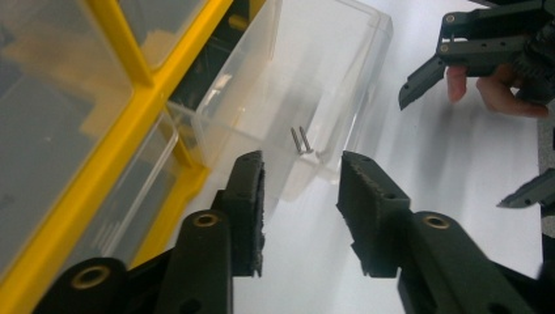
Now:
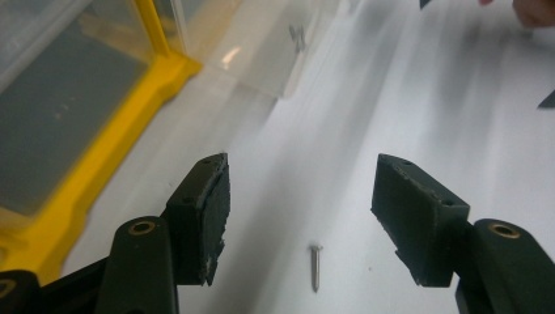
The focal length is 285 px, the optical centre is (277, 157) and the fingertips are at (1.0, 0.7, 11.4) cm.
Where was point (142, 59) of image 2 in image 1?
[171, 173]
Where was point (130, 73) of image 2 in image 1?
[164, 186]
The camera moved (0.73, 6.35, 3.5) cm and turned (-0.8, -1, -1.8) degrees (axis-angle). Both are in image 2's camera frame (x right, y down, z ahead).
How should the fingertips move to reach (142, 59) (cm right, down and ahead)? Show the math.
Same point in image 1: (171, 173)
Lens distortion: small
Corrected for the turn = (171, 173) rotated by (0.8, 1, 1.8) degrees = (176, 166)
Parallax in y = 166 - 59 = 107 px
Pixels from centre = 166 - 157 = 9 px
Depth = (focal length × move down - pixels from centre × move ahead) / parallax = (285 × 6.35 - 9 × 3.5) / 107 = (1809.75 - 31.5) / 107 = 1778.25 / 107 = 16.6 cm
Right of the camera = (x - centre x) × depth / focal length = (142 - 277) × 16.6 / 285 = -7.9 cm
Down from the camera = (y - centre y) × depth / focal length = (59 - 157) × 16.6 / 285 = -5.7 cm
Offset = (right, down, depth) - fingertips = (-7.9, -5.7, 16.6) - (1.0, 0.7, 11.4) = (-8.9, -6.4, 5.2) cm
Is that point where the fingertips would close? no
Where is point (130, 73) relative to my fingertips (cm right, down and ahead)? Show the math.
Same point in image 1: (164, 186)
Lens distortion: small
Corrected for the turn = (164, 186) rotated by (0.8, 1, 1.8) degrees = (169, 178)
Parallax in y = 178 - 73 = 105 px
Pixels from centre = 178 - 157 = 21 px
Depth = (focal length × move down - pixels from centre × move ahead) / parallax = (285 × 6.35 - 21 × 3.5) / 105 = (1809.75 - 73.5) / 105 = 1736.25 / 105 = 16.5 cm
Right of the camera = (x - centre x) × depth / focal length = (130 - 277) × 16.5 / 285 = -8.5 cm
Down from the camera = (y - centre y) × depth / focal length = (73 - 157) × 16.5 / 285 = -4.9 cm
Offset = (right, down, depth) - fingertips = (-8.5, -4.9, 16.5) - (1.0, 0.7, 11.4) = (-9.5, -5.6, 5.1) cm
Is that point where the fingertips would close? no
